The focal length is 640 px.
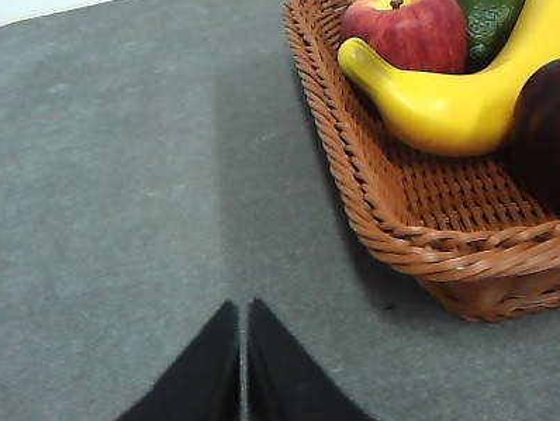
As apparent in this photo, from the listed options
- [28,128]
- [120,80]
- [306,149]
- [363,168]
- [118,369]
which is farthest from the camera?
[120,80]

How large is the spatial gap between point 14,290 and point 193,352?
25.7cm

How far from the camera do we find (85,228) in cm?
35.8

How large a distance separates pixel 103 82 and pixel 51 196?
15.9 cm

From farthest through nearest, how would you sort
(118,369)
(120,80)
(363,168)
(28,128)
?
1. (120,80)
2. (28,128)
3. (118,369)
4. (363,168)

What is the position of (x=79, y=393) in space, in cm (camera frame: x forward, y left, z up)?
(26.8, 8.3, -7.6)

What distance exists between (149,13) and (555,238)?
0.53 meters

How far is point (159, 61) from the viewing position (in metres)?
0.53

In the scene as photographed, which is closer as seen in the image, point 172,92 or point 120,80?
point 172,92

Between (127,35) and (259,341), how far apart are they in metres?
0.55

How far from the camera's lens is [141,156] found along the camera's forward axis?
0.41m

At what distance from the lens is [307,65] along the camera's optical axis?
13.31 inches

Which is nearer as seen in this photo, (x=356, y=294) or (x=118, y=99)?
(x=356, y=294)

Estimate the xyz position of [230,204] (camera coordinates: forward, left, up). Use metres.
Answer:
(0.353, 0.028, 0.003)

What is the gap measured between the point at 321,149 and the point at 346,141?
109 mm

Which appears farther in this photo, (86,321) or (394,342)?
(86,321)

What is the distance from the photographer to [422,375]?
0.25m

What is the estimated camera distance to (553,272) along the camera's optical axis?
0.23 m

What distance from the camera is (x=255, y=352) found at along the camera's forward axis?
0.340 ft

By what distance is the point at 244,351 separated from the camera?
0.868 ft

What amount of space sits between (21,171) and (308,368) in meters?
0.37

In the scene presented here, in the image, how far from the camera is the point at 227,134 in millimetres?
416

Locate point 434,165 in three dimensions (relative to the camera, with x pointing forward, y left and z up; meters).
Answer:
(0.334, -0.079, 0.023)
